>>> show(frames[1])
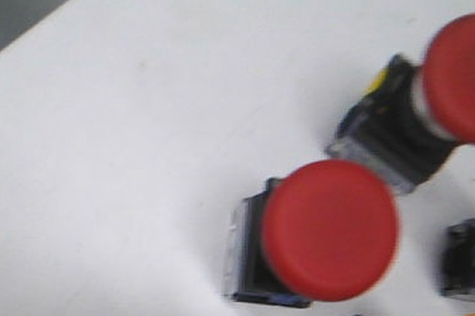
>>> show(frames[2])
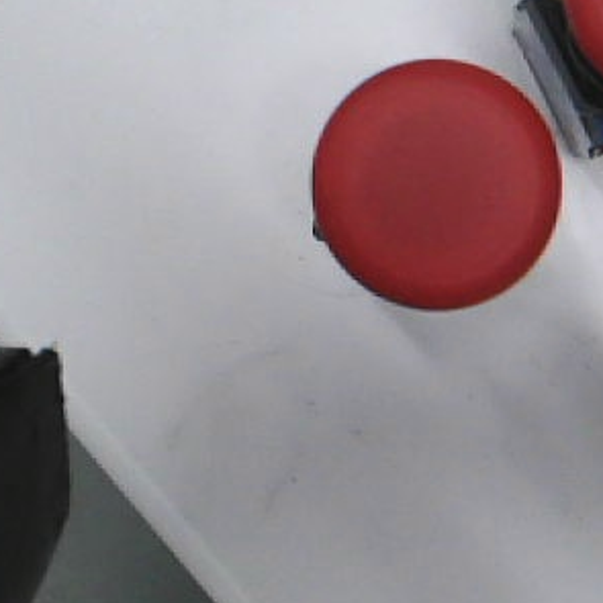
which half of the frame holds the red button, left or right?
Right.
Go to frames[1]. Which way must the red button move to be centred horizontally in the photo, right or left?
Left.
